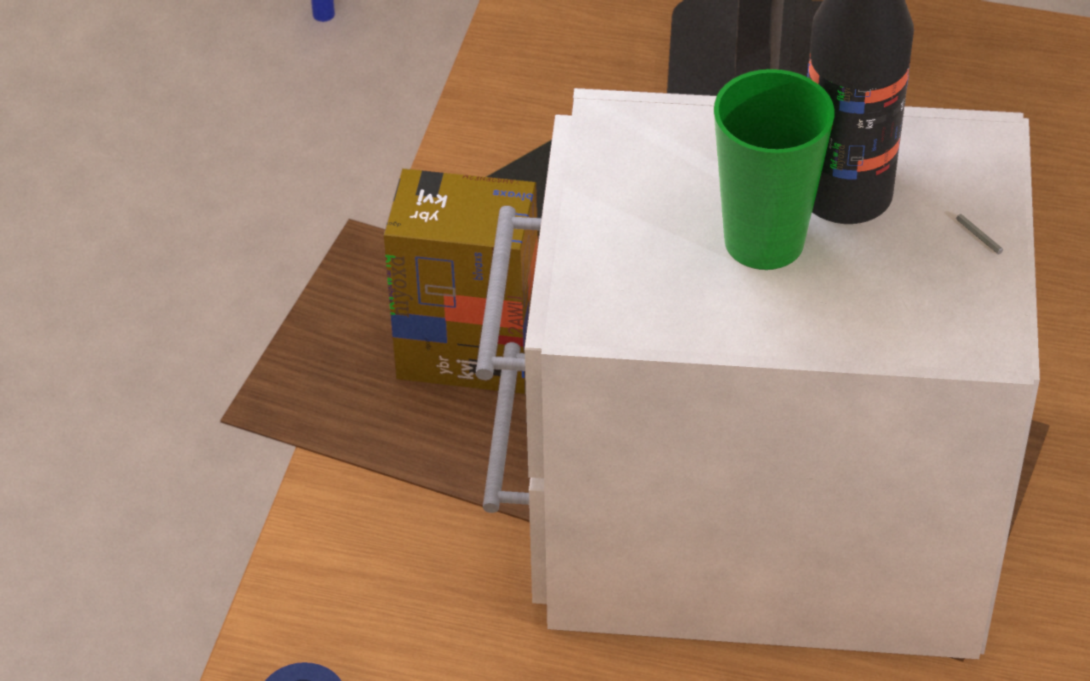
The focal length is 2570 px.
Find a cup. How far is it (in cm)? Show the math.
Location: (770, 178)
Opposite edges: (738, 261), (783, 71)
Span in the image = sqrt((783 - 738)**2 + (261 - 71)**2) = 195 px
True span ~ 12.2 cm
Depth = focal length * true span / span in the image = 2570 * 12.2 / 195 = 160.8 cm
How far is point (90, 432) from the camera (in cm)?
277.6
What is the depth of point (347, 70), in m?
3.15
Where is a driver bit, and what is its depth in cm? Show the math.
Location: (979, 234)
Opposite edges: (957, 215), (1002, 252)
Span in the image = sqrt((1002 - 957)**2 + (252 - 215)**2) = 58 px
True span ~ 3.8 cm
Depth = focal length * true span / span in the image = 2570 * 3.8 / 58 = 168.4 cm
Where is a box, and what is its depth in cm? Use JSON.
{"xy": [455, 274], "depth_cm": 180.8}
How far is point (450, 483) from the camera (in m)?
1.84
